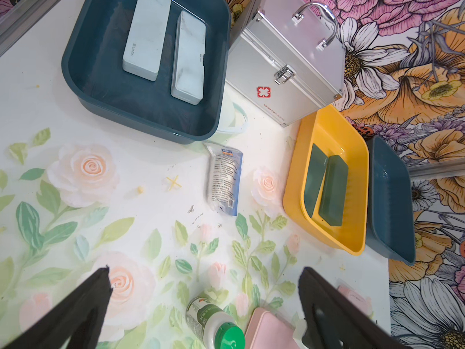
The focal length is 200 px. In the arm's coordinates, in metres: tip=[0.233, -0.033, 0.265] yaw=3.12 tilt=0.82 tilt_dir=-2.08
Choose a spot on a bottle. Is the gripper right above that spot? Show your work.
Bottle: pixel (212, 324)
Where the gripper would land: (136, 237)
Gap right in the image ≈ 0.099 m
Gap up in the image ≈ -0.107 m
Image right, in the arm's axes = (cos(yaw), sin(yaw)) = (cos(3.12), sin(3.12)) = (-1.000, 0.022)
Image up, in the arm's axes = (-sin(yaw), cos(yaw)) = (-0.022, -1.000)
Move = gap right × image right + gap up × image up = 0.099 × (-1.000, 0.022) + (-0.107) × (-0.022, -1.000) = (-0.097, 0.109) m
New position = tip + move = (0.233, -0.033) + (-0.097, 0.109) = (0.136, 0.076) m
Distance to move = √((-0.097)² + 0.109²) = 0.146 m
Lined up (within 0.02 m)? 0.146 ≥ 0.02, so no
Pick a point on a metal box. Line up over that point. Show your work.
Metal box: pixel (285, 68)
Where the gripper would land: (136, 237)
Gap right in the image ≈ 0.258 m
Gap up in the image ≈ 0.312 m
Image right, in the arm's axes = (cos(yaw), sin(yaw)) = (cos(3.12), sin(3.12)) = (-1.000, 0.022)
Image up, in the arm's axes = (-sin(yaw), cos(yaw)) = (-0.022, -1.000)
Move = gap right × image right + gap up × image up = 0.258 × (-1.000, 0.022) + 0.312 × (-0.022, -1.000) = (-0.265, -0.306) m
New position = tip + move = (0.233, -0.033) + (-0.265, -0.306) = (-0.032, -0.339) m
Distance to move = √((-0.265)² + (-0.306)²) = 0.405 m
Lined up already (within 0.02 m)? 0.405 ≥ 0.02, so no
